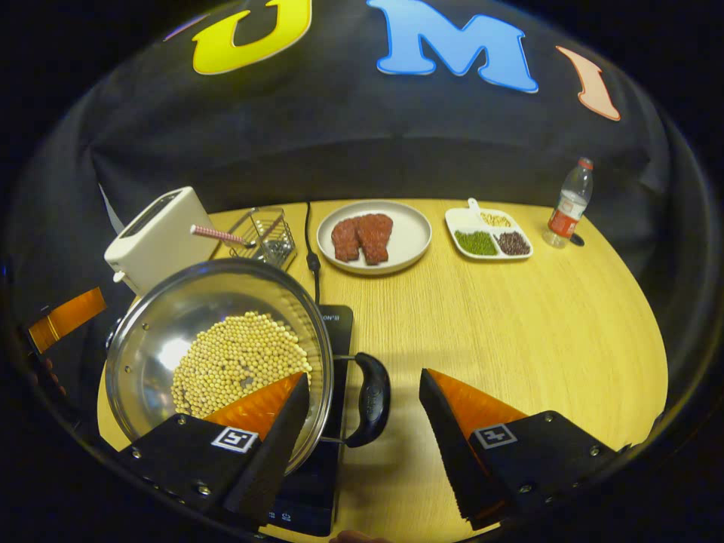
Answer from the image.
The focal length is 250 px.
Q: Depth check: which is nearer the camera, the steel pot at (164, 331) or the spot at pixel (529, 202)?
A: the steel pot at (164, 331)
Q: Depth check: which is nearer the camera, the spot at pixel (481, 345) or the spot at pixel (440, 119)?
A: the spot at pixel (481, 345)
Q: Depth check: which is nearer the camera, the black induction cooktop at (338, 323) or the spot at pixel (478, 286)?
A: the black induction cooktop at (338, 323)
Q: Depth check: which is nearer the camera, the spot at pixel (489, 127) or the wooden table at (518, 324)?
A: the wooden table at (518, 324)
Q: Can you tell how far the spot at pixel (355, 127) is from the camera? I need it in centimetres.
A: 43.8 cm
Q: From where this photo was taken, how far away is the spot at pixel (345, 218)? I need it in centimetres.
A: 52.3 cm
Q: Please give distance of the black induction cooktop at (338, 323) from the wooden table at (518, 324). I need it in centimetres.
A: 29.0 cm
